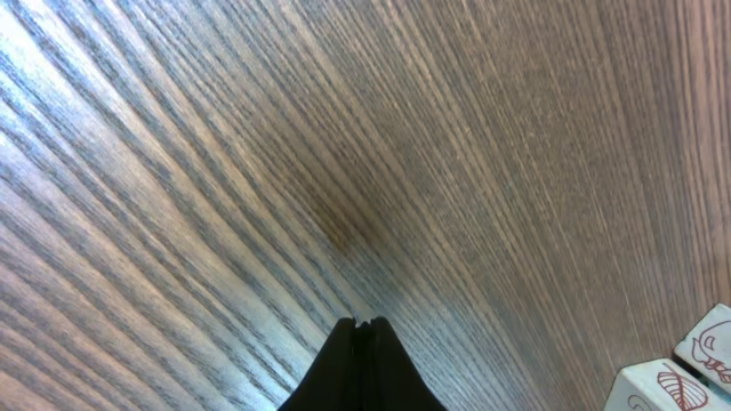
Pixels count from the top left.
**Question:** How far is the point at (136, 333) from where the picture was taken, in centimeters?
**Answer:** 10.1

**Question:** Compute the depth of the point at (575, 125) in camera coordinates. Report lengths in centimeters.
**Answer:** 11.0

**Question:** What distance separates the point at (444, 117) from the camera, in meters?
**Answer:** 0.099

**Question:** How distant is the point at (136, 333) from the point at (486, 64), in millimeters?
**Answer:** 119

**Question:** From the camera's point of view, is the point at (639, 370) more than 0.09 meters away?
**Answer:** Yes

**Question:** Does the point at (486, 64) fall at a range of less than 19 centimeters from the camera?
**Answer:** Yes

